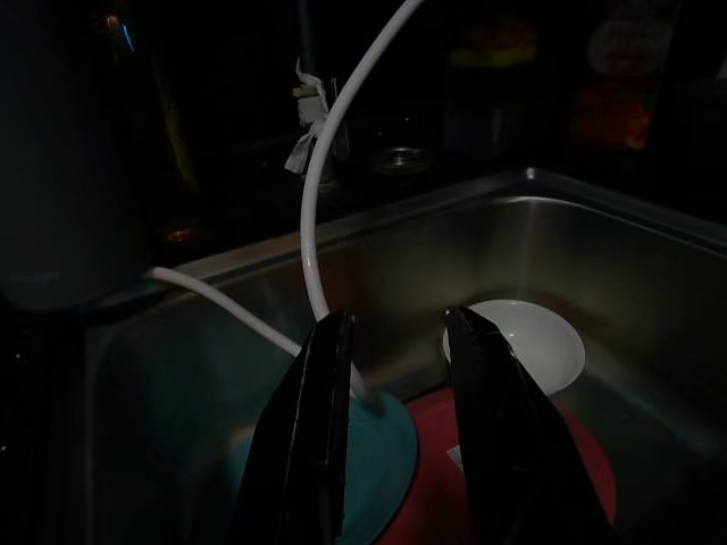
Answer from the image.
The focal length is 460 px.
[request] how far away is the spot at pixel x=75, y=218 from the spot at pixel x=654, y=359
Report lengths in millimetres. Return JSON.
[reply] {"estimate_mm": 534}
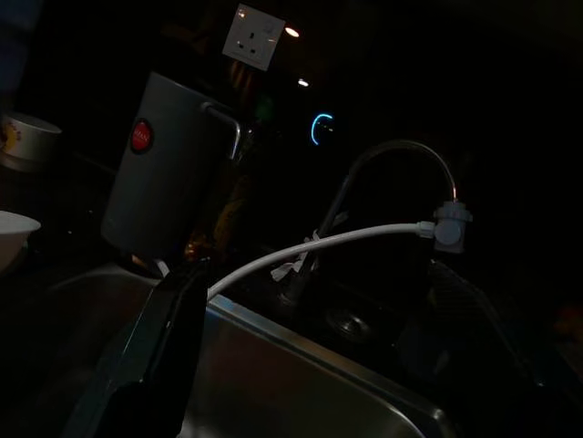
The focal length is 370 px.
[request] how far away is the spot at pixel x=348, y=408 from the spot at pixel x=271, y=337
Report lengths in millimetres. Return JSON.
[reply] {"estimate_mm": 140}
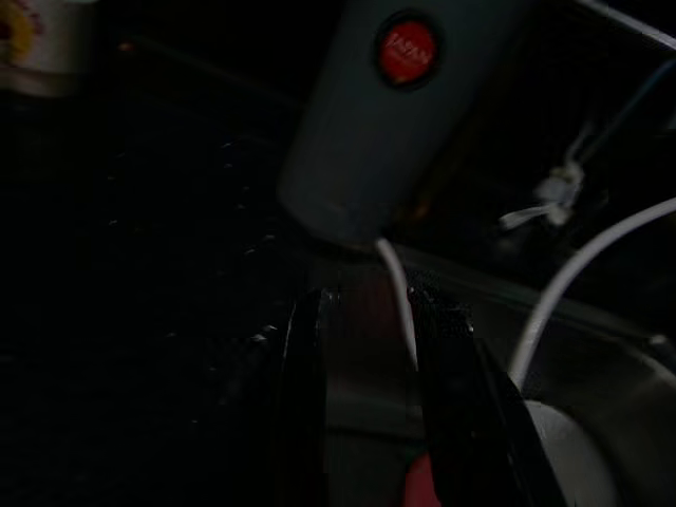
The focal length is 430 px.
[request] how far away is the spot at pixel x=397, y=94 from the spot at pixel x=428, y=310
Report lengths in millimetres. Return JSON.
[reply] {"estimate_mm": 236}
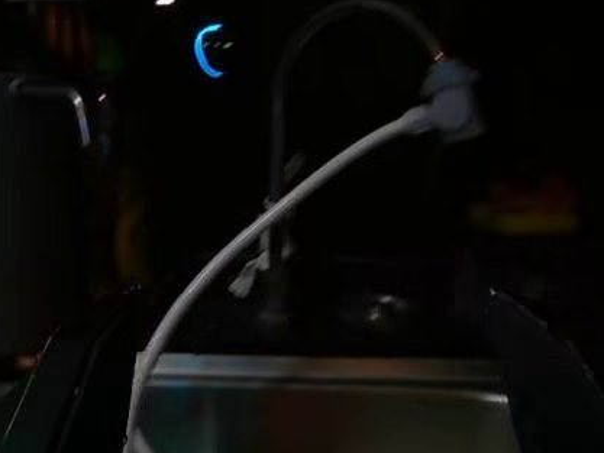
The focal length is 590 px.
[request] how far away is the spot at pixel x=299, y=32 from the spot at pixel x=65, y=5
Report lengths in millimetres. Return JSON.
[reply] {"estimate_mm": 243}
